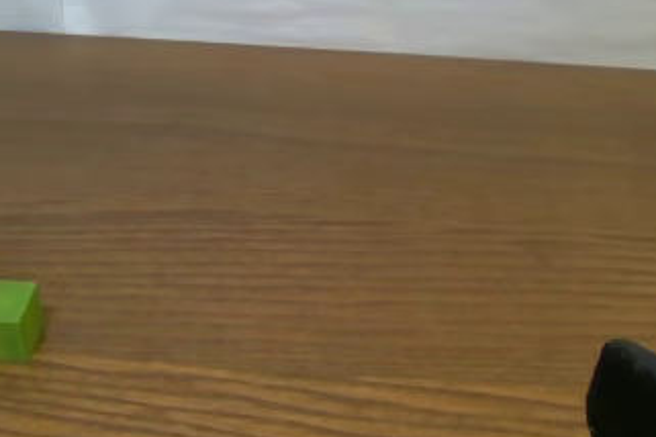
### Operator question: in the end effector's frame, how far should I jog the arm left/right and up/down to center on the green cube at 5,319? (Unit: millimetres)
It's 117 millimetres to the left and 129 millimetres down in the gripper's frame.

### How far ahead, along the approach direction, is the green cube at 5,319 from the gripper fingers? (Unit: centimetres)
It's 15.7 centimetres.

